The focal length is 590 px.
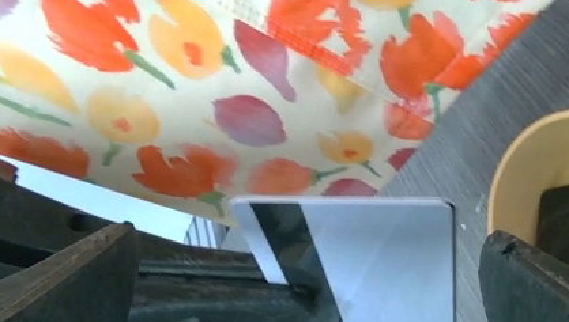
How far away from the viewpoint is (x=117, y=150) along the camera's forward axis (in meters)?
0.234

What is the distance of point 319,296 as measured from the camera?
0.175 m

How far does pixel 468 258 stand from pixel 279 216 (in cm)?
19.8

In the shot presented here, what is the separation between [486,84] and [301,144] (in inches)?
5.12

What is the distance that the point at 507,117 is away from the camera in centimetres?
29.9

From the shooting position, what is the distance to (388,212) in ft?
0.449

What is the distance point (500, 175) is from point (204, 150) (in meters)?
0.122

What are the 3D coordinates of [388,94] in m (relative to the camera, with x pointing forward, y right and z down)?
(0.237, 0.042, -0.027)

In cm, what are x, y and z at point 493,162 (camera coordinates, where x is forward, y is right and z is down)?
(30.3, 11.0, 0.1)

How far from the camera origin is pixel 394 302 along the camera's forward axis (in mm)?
168

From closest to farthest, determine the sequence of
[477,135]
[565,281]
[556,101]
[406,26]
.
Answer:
[565,281]
[406,26]
[556,101]
[477,135]

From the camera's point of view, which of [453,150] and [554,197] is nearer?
[554,197]

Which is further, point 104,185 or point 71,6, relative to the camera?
point 104,185

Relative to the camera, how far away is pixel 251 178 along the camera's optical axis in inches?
9.86

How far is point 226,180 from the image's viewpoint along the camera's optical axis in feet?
0.818

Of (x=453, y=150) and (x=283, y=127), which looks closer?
(x=283, y=127)

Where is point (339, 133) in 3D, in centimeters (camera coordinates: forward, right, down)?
(24.0, 2.3, -1.1)

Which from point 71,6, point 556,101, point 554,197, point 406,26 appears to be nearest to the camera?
point 71,6

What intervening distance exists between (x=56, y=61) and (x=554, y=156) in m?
0.196

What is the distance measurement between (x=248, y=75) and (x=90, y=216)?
76 mm

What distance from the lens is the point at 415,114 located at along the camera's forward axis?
244mm

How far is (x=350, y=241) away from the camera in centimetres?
14.9

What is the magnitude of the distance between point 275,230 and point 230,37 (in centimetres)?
9.0
